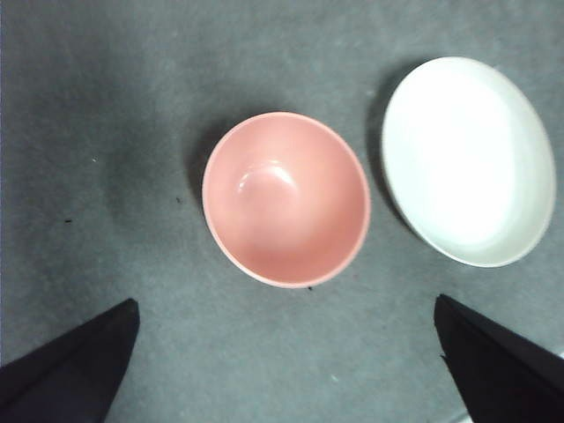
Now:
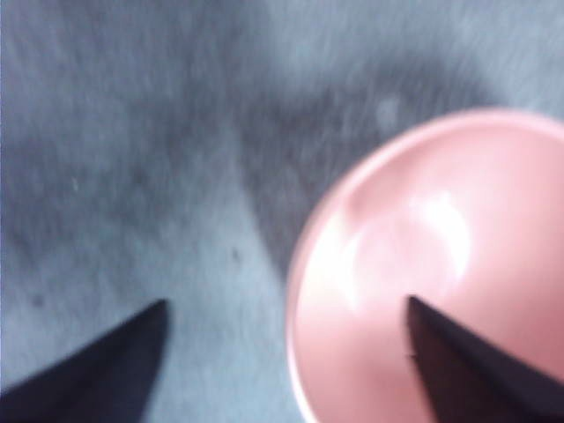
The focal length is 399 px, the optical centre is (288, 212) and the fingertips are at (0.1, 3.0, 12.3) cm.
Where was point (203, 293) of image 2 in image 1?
[159, 220]
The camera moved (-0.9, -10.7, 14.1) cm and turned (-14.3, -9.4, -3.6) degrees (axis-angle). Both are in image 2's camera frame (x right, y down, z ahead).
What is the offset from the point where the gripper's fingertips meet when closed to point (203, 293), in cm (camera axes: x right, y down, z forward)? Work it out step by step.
Match in image 1: (159, 220)
Lens distortion: small
Without the rotation = (159, 220) rotated by (14.3, 9.4, 3.6) degrees = (229, 114)
Parallax in y = 114 − 293 = -179 px
Pixels from centre = 114 − 212 = -98 px
Depth = (focal length × move down − pixels from centre × move ahead) / parallax = (399 × (-10.7) − (-98) × 14.1) / (-179) = (-4269.3 − (-1381.8)) / (-179) = -2887.5 / (-179) = 16.1 cm
Right of the camera = (x − centre x) × depth / focal length = (203 − 288) × 16.1 / 399 = -3.4 cm
Down from the camera = (y − centre y) × depth / focal length = (293 − 212) × 16.1 / 399 = 3.3 cm
From the fingertips = (right, down, depth) − fingertips = (-3.4, 3.3, 16.1) − (0.1, 3.0, 12.3) = (-3.5, 0.3, 3.8) cm
Would the fingertips close on that exact spot? no
